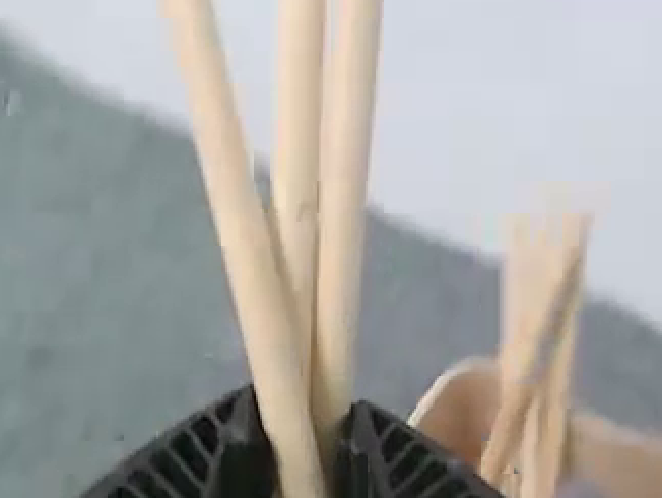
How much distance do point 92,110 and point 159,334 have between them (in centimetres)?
22.2

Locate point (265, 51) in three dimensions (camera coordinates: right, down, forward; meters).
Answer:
(-0.039, -0.116, 0.544)

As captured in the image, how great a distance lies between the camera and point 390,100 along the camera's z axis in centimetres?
51.2

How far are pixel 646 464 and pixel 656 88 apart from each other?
0.18 metres

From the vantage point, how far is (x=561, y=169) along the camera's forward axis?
47.7 centimetres

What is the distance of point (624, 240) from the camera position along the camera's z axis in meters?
0.48

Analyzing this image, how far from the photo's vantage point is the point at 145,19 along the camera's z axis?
1.899ft

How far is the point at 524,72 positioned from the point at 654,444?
7.55 inches

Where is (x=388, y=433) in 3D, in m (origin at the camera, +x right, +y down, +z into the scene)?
(0.008, 0.024, 0.122)

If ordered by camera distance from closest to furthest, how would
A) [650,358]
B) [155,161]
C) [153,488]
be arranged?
[153,488] → [650,358] → [155,161]

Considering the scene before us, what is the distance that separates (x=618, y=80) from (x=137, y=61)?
317mm

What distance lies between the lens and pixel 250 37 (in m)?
0.54

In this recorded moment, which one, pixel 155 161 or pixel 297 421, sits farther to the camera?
pixel 155 161

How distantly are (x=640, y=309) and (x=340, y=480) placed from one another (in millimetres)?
405

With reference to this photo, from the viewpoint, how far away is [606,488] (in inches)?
17.15

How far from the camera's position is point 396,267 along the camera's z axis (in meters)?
0.55

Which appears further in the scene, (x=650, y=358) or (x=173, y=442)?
(x=650, y=358)

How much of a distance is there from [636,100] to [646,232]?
0.244ft

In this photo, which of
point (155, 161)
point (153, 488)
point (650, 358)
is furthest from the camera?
point (155, 161)

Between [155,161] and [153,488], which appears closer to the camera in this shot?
[153,488]

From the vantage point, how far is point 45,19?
2.065 ft

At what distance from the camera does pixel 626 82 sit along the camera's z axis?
431mm

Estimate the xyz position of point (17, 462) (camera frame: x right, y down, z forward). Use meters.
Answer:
(-0.148, 0.101, 0.441)
